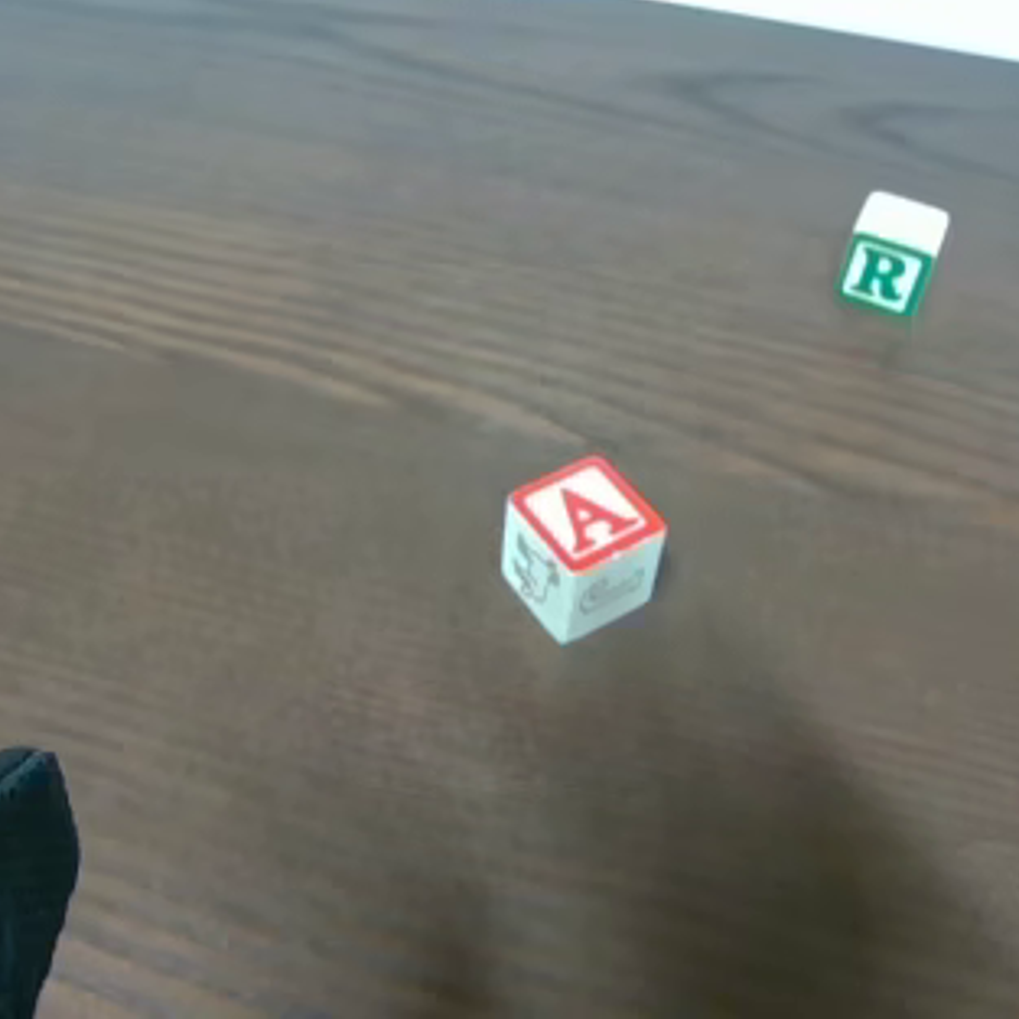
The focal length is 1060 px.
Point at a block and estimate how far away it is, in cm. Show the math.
Pixel: (587, 529)
Endpoints: (548, 477), (618, 617)
Size in the image = √((618 - 548)² + (617 - 477)²) = 157 px
Real size ≈ 4.1 cm
Distance = focal length · real size / size in the image = 1060 · 4.1 / 157 = 27.7 cm
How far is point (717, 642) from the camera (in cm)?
27.7
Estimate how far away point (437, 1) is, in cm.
55.7
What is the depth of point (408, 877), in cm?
22.6
